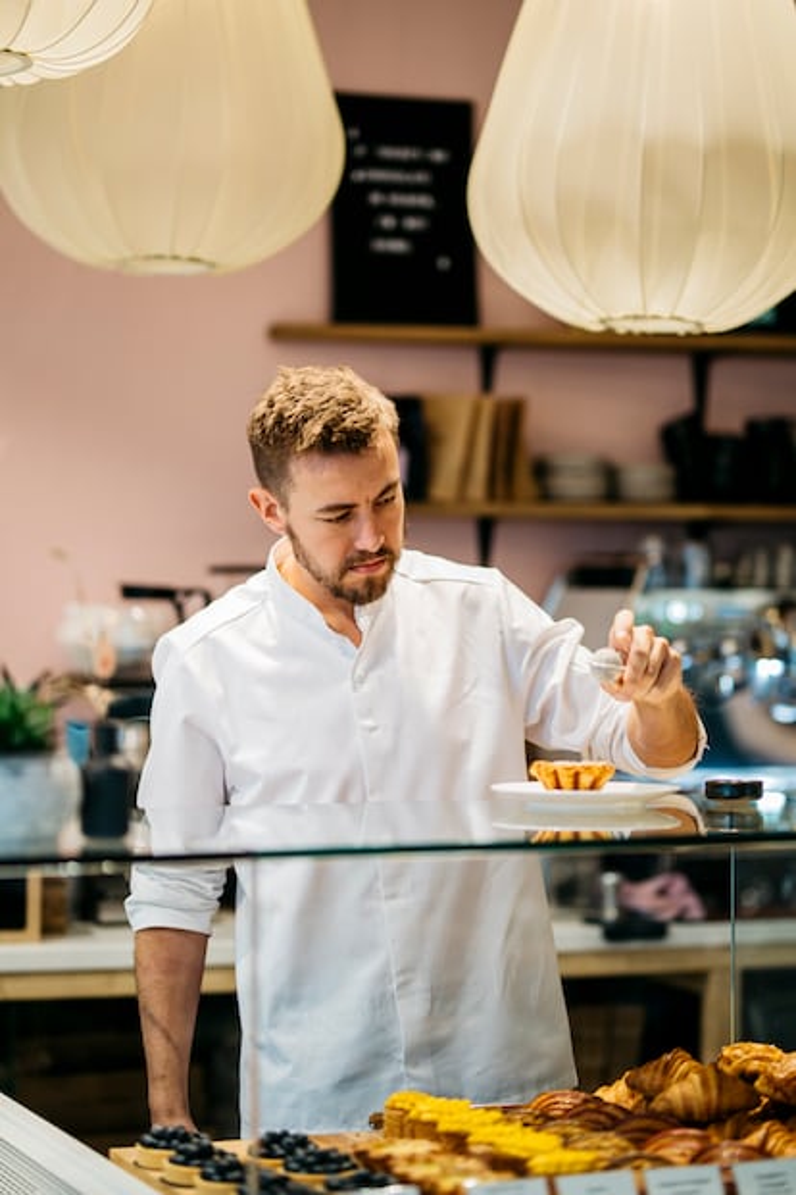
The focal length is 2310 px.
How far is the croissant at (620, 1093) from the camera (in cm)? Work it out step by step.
Opposite edges: (616, 1079), (641, 1110)
Actual size ≈ 3.4 cm
Size in the image = √((641 - 616)² + (1110 - 1079)²) = 40 px
Depth = focal length × actual size / size in the image = 2310 × 3.4 / 40 = 196.3 cm
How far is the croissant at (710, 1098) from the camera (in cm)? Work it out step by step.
Opposite edges: (651, 1113), (745, 1082)
Actual size ≈ 8.1 cm
Size in the image = √((745 - 651)² + (1113 - 1082)²) = 99 px
Depth = focal length × actual size / size in the image = 2310 × 8.1 / 99 = 189.0 cm
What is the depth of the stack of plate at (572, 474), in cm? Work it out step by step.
Opposite edges: (544, 478), (608, 478)
Actual size ≈ 14.3 cm
Size in the image = 608 - 544 = 64 px
Depth = focal length × actual size / size in the image = 2310 × 14.3 / 64 = 516.1 cm
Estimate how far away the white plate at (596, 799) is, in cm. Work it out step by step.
Opposite edges: (492, 794), (677, 792)
Actual size ≈ 15.6 cm
Size in the image = √((677 - 492)² + (794 - 792)²) = 185 px
Depth = focal length × actual size / size in the image = 2310 × 15.6 / 185 = 194.8 cm
